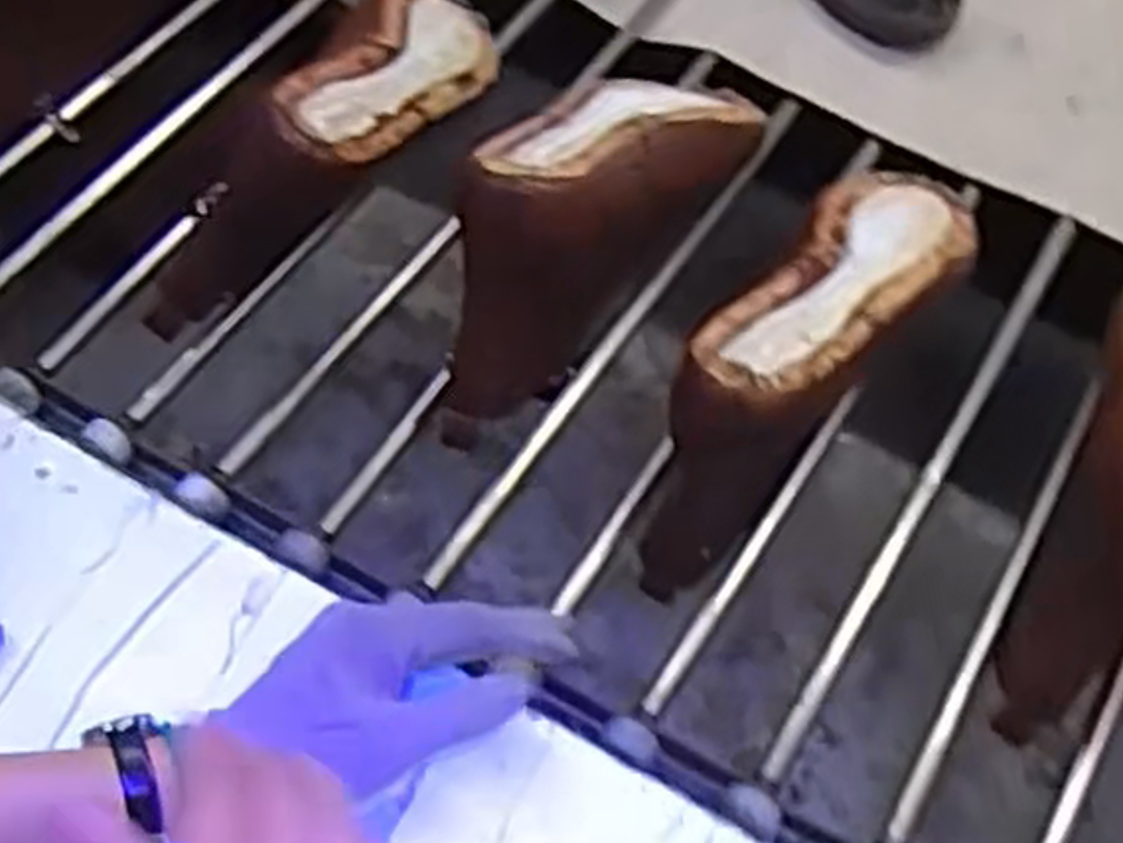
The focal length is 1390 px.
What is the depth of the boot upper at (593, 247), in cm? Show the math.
Edge pixels: (741, 97), (459, 430)
Real size ≈ 22.3 cm
Apparent size = √((741 - 459)² + (430 - 97)²) = 436 px
Depth = focal length × real size / apparent size = 1390 × 22.3 / 436 = 71.1 cm
